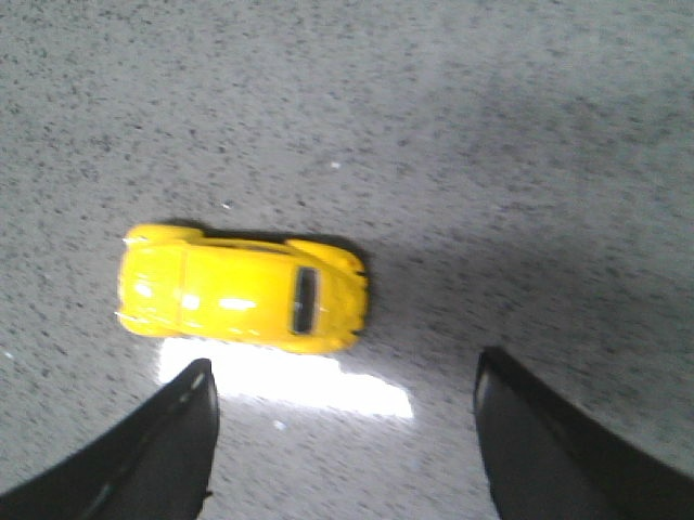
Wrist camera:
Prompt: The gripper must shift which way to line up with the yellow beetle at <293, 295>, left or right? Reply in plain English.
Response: To center on the yellow beetle at <293, 295>, the arm must translate left.

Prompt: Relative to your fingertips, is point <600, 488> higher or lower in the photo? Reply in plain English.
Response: Point <600, 488> is lower in the photo.

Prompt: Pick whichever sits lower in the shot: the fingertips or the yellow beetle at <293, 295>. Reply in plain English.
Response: In the shot, the fingertips appear lower than the yellow beetle at <293, 295>.

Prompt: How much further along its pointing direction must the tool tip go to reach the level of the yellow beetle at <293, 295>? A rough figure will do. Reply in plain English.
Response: Along where the gripper points, the separation between its tips and the yellow beetle at <293, 295> is 9 centimeters.

